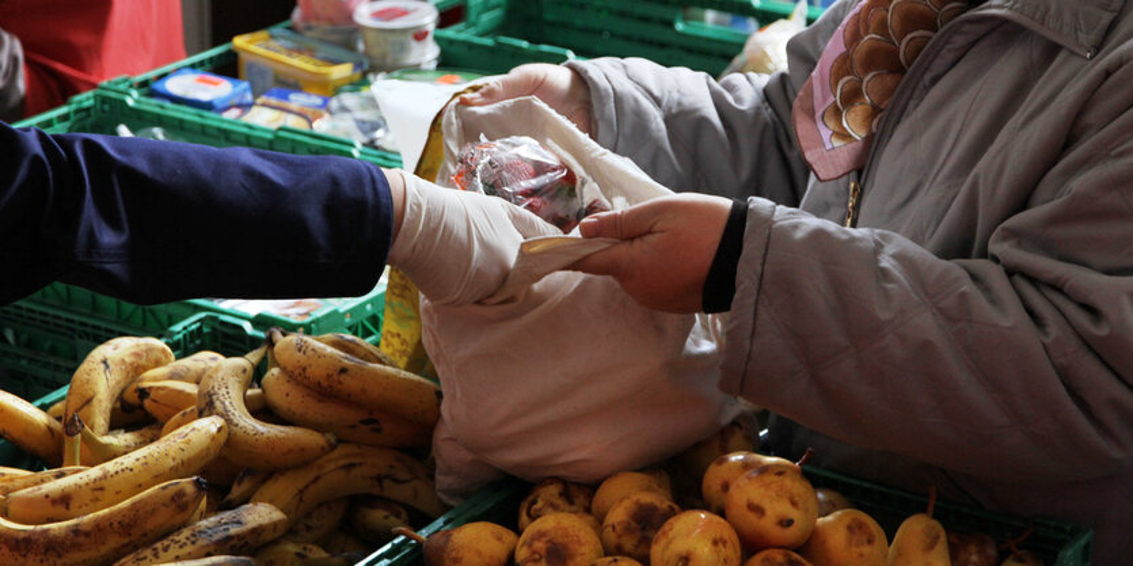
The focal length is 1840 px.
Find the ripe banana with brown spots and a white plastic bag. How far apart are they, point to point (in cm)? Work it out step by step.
Ripe banana with brown spots: at (353, 481), depth ~ 158.2 cm
White plastic bag: at (565, 345), depth ~ 151.7 cm
Difference across the image ~ 21.7 cm
Depth difference = 158.2 - 151.7 = 6.5 cm
Total distance = sqrt(difference across the image**2 + depth difference**2) = sqrt(21.7**2 + 6.5**2) = 22.7 cm
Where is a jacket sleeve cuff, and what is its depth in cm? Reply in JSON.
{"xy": [745, 295], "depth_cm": 143.3}
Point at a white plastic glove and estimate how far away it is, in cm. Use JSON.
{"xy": [459, 240], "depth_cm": 150.0}
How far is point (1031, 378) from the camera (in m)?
1.401
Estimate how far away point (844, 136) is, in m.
1.675
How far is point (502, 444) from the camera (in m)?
1.529
